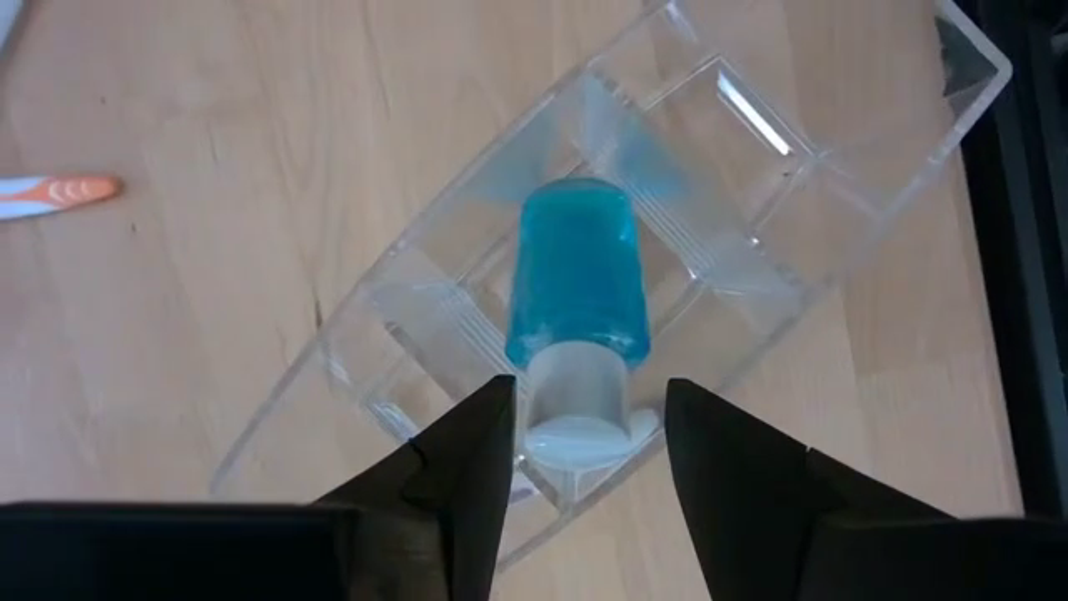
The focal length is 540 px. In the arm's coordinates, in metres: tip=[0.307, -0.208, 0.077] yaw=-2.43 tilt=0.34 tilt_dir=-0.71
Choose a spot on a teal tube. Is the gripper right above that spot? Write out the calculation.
Teal tube: pixel (574, 286)
Going straight down, the gripper lands at: (589, 400)
Error right in the image ≈ -0.003 m
Error up in the image ≈ 0.022 m
Image right, in the arm's axes = (cos(yaw), sin(yaw)) = (cos(-2.43), sin(-2.43)) = (-0.757, -0.653)
Image up, in the arm's axes = (-sin(yaw), cos(yaw)) = (0.653, -0.757)
Move = error right × image right + error up × image up = -0.003 × (-0.757, -0.653) + 0.022 × (0.653, -0.757) = (0.017, -0.015) m
New position = tip + move = (0.307, -0.208) + (0.017, -0.015) = (0.324, -0.223) m
Length of the move = √(0.017² + (-0.015)²) = 0.023 m
Lined up (within 0.02 m)? 0.023 ≥ 0.02, so no
